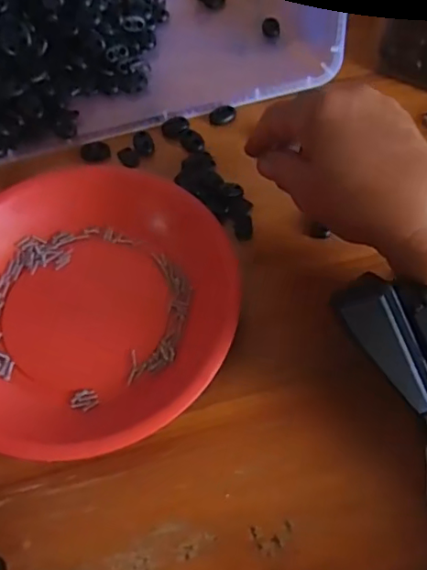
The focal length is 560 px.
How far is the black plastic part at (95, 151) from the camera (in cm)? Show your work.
Endpoints: (80, 152), (110, 152)
True size ≈ 2.4 cm
Size in the image = 110 - 80 = 30 px
Distance = focal length · true size / size in the image = 560 · 2.4 / 30 = 44.8 cm
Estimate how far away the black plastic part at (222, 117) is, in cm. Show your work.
Endpoints: (208, 115), (236, 115)
True size ≈ 2.2 cm
Size in the image = 236 - 208 = 28 px
Distance = focal length · true size / size in the image = 560 · 2.2 / 28 = 44.0 cm
